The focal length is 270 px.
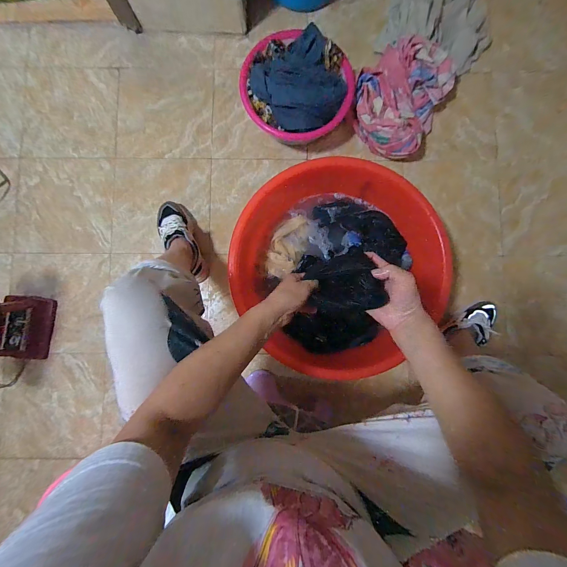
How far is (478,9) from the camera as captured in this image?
0.86 metres

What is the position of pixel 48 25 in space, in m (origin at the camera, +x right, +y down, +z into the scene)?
(-0.720, -0.793, 0.827)

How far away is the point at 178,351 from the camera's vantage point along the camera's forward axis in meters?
0.37

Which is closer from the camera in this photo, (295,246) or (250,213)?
(250,213)

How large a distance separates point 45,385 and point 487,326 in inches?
49.71

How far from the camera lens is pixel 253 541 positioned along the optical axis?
0.742 ft

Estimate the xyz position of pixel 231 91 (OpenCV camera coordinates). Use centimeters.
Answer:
(-16.3, -60.4, 84.6)

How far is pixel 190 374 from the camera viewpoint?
34.0cm

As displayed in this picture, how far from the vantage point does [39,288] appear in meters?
0.79

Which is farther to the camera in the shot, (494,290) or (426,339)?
(494,290)

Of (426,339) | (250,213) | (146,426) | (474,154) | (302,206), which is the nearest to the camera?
(146,426)

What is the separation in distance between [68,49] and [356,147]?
3.058 feet

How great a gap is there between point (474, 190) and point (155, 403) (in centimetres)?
99.9

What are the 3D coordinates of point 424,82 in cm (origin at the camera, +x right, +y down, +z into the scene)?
(40.5, -57.7, 77.7)

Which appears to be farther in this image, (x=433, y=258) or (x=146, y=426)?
(x=433, y=258)

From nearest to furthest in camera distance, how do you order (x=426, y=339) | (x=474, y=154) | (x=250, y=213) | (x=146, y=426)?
(x=146, y=426), (x=426, y=339), (x=250, y=213), (x=474, y=154)

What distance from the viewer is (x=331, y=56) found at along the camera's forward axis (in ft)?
2.37

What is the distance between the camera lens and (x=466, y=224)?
2.706 ft

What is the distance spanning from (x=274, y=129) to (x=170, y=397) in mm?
723

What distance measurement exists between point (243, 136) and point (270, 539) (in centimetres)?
92.1

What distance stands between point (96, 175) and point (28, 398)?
69.6cm

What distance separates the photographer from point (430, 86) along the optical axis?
77.8 centimetres

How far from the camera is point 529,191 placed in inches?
32.41
